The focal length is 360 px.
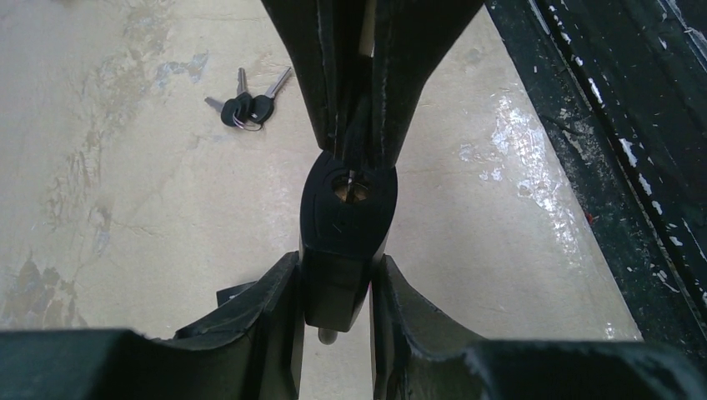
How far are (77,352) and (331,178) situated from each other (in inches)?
3.43

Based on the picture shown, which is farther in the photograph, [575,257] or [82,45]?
[82,45]

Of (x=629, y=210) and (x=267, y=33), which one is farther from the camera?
(x=267, y=33)

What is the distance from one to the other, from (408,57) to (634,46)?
0.238 meters

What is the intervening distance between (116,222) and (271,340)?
0.958ft

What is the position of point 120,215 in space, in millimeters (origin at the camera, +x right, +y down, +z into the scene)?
(-204, 11, 303)

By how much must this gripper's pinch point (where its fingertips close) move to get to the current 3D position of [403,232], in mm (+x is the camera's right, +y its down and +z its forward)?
(38, -4, 92)

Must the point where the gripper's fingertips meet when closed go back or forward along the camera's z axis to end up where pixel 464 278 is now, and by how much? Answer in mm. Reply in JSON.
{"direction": "forward", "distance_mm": 75}

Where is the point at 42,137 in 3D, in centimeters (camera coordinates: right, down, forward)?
(-31.4, -6.5, 35.2)

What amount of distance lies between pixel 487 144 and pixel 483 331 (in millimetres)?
120

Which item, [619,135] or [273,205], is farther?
[273,205]

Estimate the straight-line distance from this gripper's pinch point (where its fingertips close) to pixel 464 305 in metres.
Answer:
0.109

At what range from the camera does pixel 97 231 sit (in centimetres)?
30.5

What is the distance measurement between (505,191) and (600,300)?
0.082 metres

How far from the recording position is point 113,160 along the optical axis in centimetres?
32.1

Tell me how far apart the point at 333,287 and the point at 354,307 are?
0.55 inches

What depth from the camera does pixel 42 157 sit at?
0.345 m

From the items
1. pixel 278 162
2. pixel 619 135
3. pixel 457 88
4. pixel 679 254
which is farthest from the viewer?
pixel 278 162

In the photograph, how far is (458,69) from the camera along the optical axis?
26.1cm

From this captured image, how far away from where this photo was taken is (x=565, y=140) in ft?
0.807

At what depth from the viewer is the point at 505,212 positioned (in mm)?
228

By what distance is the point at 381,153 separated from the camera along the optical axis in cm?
9.8

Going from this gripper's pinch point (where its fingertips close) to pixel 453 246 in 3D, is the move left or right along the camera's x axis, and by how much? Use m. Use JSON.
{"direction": "right", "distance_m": 0.069}

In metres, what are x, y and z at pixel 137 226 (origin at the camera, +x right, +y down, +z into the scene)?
(-0.185, 0.019, 0.295)

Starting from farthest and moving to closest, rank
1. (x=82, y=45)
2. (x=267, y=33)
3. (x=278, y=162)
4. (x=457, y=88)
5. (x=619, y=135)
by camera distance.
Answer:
1. (x=82, y=45)
2. (x=267, y=33)
3. (x=278, y=162)
4. (x=457, y=88)
5. (x=619, y=135)

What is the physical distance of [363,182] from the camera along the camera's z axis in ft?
0.377

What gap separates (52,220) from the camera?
0.321 metres
